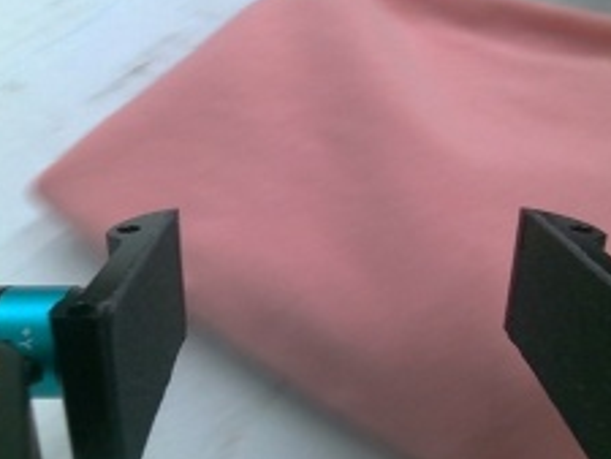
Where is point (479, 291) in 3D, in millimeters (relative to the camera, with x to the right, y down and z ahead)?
(46, 17, 158)

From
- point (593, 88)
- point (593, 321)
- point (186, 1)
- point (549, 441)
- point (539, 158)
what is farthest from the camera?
point (186, 1)

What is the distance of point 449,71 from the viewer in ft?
0.719

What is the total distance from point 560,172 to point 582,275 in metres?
0.111

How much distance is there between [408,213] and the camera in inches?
6.78

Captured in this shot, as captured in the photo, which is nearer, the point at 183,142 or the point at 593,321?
the point at 593,321

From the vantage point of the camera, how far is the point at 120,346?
0.076 m

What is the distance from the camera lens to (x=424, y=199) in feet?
0.574

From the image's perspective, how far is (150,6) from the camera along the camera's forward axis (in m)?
0.255

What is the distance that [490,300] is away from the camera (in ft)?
0.512

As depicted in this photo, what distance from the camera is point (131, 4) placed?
256mm

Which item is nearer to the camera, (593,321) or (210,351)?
(593,321)

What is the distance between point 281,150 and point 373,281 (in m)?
0.052

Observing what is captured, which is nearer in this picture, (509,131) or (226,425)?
(226,425)

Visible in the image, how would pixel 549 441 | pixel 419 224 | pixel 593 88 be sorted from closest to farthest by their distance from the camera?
pixel 549 441 → pixel 419 224 → pixel 593 88

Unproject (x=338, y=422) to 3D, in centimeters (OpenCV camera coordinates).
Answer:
(0.8, 4.7, 14.2)

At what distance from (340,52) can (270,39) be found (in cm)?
2.6

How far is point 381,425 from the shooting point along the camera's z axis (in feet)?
0.461

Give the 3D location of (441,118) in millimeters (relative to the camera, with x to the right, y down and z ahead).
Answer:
(45, -37, 199)

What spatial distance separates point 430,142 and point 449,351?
70 millimetres

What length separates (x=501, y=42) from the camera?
23.0 cm

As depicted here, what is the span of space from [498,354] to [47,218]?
0.443ft
